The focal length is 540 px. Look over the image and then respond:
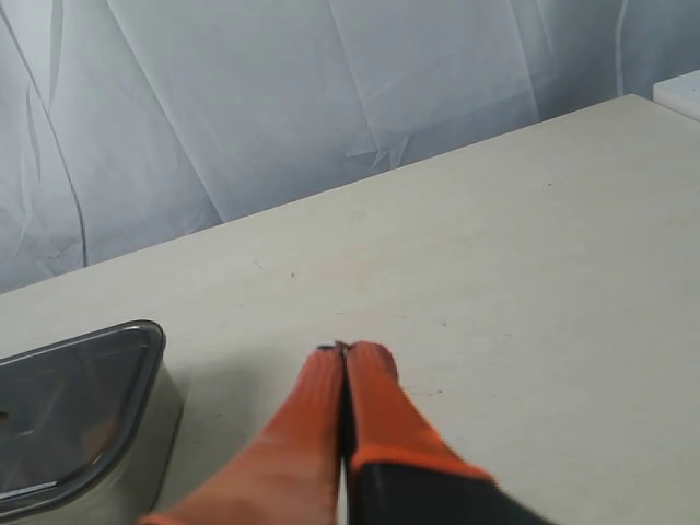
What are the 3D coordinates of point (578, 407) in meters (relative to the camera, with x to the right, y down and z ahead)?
(0.135, 0.100, 0.319)

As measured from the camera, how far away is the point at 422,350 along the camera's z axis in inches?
15.62

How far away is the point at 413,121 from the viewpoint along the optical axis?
72.5 centimetres

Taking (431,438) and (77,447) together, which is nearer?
(431,438)

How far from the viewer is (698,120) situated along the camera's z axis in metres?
0.558

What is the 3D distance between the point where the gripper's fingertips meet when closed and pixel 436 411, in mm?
247

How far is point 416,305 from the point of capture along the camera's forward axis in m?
0.443

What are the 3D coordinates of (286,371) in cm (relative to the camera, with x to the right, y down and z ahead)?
(-4.8, 10.5, 42.2)

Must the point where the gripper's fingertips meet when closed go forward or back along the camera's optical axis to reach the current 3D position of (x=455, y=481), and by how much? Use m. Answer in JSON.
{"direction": "back", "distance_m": 0.052}

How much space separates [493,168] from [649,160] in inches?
5.93

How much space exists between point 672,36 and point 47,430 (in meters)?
0.775

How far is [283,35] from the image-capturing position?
671 mm

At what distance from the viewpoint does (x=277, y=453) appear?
7.4 centimetres

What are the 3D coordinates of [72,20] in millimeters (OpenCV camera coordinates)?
(-334, -264, 661)

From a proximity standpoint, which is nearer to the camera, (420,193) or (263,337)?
(263,337)

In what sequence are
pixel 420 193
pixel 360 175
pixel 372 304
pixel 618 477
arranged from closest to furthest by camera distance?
pixel 618 477 → pixel 372 304 → pixel 420 193 → pixel 360 175

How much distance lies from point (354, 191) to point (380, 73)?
0.527 ft

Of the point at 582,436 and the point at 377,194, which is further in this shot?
the point at 377,194

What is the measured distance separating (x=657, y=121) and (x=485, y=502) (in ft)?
2.053

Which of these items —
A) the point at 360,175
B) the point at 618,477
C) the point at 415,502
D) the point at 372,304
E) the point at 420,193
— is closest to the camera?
the point at 415,502

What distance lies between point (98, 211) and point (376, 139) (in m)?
0.418

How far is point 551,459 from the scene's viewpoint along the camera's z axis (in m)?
0.297

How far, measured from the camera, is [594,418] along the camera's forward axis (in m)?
0.310

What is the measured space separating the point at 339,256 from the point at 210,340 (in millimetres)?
149

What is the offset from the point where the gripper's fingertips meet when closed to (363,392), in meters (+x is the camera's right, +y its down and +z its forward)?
(0.003, -0.005, -0.028)

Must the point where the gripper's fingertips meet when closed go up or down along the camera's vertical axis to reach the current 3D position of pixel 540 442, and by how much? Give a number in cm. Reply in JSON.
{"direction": "down", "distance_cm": 8.4}

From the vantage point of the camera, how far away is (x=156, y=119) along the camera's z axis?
2.376 ft
